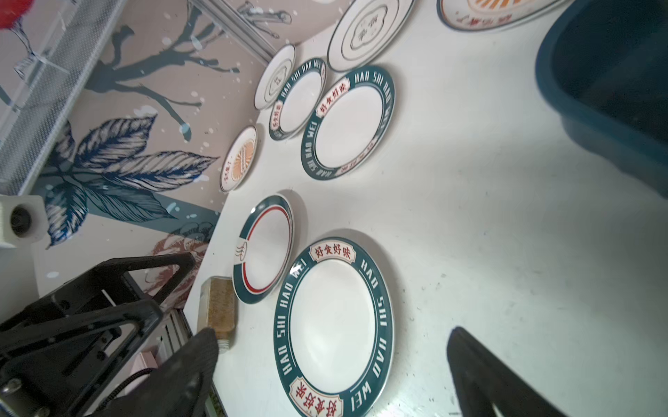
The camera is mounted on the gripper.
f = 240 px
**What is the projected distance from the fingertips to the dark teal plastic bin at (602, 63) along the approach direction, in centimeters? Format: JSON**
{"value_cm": 12.3}

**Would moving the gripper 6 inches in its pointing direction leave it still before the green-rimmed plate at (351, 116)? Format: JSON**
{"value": true}

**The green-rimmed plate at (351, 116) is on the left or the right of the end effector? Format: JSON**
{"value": "right"}

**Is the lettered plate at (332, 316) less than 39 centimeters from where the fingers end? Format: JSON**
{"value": true}

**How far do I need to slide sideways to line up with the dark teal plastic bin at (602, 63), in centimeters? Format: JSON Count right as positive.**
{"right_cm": 19.0}

